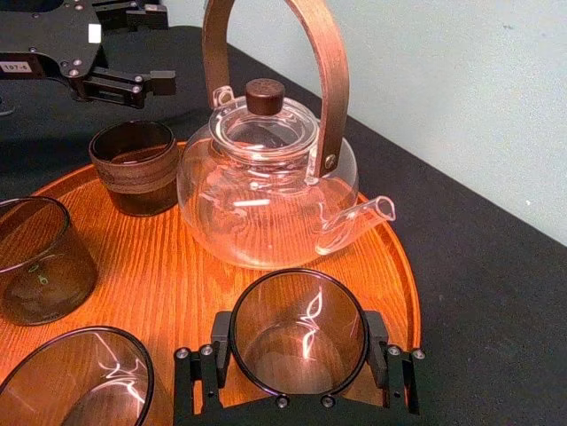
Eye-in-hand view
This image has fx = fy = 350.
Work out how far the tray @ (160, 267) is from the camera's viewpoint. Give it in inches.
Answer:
approx. 10.7 in
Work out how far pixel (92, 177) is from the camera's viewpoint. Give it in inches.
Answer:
approx. 13.6 in
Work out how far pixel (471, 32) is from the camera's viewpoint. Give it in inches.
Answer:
approx. 12.2 in
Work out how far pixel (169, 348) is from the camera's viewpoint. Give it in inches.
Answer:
approx. 8.9 in
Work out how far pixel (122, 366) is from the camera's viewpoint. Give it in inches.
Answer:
approx. 7.8 in
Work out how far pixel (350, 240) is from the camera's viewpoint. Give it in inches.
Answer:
approx. 9.4 in
